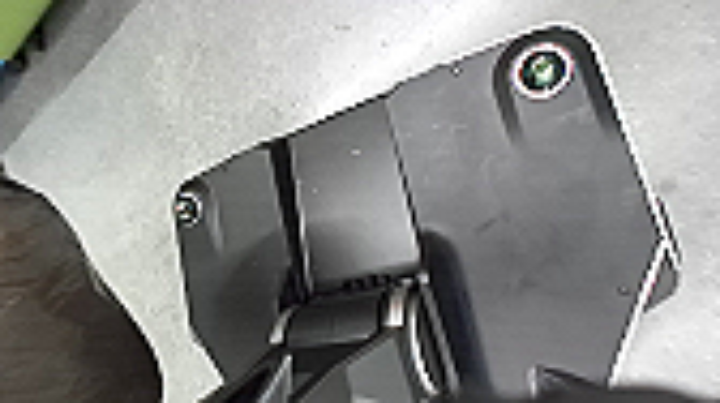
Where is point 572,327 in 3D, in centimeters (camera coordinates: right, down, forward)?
(20.8, 12.4, 37.8)

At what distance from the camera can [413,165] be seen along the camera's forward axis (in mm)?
461

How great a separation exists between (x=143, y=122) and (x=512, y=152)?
100.3 cm

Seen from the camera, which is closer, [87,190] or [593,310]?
[593,310]

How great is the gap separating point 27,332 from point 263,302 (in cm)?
28.7

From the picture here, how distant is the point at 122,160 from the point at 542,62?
3.687 ft

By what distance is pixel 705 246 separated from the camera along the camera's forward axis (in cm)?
57.0

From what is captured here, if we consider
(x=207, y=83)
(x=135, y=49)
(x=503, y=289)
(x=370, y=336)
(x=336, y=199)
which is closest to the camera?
(x=370, y=336)

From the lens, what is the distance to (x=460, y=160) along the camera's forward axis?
0.434 metres

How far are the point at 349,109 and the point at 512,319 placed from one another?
0.355 meters

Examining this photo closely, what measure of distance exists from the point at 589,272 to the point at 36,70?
5.269ft

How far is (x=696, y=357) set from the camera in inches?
22.89

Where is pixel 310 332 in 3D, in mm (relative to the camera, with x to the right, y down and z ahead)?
(-53, 142, 419)

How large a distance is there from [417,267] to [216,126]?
68.4 centimetres

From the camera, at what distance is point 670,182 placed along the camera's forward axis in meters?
0.584

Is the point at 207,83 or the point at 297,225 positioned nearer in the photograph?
the point at 297,225

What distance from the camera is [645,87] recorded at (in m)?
0.590

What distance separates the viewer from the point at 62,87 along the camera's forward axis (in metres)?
1.190

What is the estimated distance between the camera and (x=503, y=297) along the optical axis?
0.404m

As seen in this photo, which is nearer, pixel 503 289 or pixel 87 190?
pixel 503 289

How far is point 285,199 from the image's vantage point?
57.0 centimetres

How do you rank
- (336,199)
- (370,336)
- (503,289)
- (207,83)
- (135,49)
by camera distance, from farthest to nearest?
(135,49) > (207,83) > (336,199) > (503,289) > (370,336)

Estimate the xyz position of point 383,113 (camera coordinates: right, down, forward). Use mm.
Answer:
(33, -122, 535)
